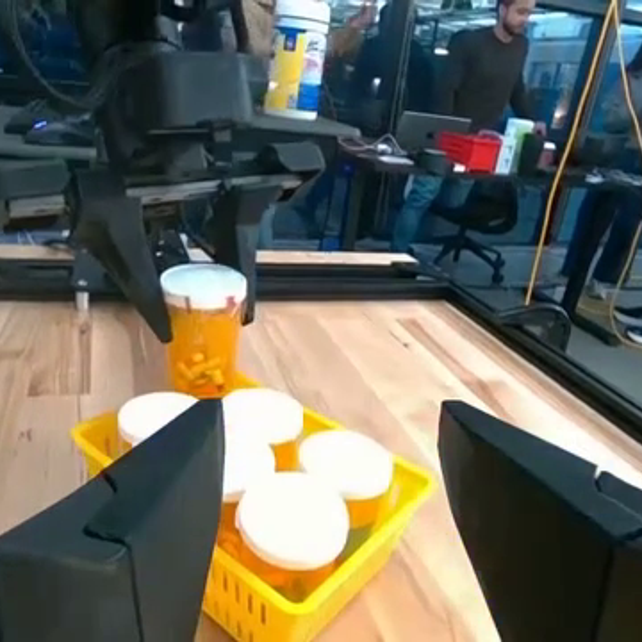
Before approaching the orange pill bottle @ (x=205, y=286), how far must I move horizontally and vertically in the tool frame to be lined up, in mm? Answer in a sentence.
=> It's 53 millimetres to the left and 35 millimetres down in the gripper's frame.
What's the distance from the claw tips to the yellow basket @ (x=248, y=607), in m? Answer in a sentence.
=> From the end effector fingertips to the yellow basket @ (x=248, y=607) it is 0.157 metres.
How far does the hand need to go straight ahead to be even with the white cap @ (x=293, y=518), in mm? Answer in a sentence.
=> The fingertips would come level with the white cap @ (x=293, y=518) after a forward move of 97 millimetres.
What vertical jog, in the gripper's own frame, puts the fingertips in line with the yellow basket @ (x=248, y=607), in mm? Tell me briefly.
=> Move the gripper 133 millimetres down.
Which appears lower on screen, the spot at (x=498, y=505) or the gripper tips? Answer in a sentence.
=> The spot at (x=498, y=505) is lower in the photo.
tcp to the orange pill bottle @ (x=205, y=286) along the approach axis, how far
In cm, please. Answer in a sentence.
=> In the pointing direction, the distance still to close between the jaws and the orange pill bottle @ (x=205, y=286) is 19.7 centimetres.
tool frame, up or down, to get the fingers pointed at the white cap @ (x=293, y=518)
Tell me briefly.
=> Move down.
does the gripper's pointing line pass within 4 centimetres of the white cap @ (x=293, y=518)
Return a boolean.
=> False
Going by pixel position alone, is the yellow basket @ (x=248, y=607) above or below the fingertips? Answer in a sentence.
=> The yellow basket @ (x=248, y=607) appears below the fingertips in the photo.
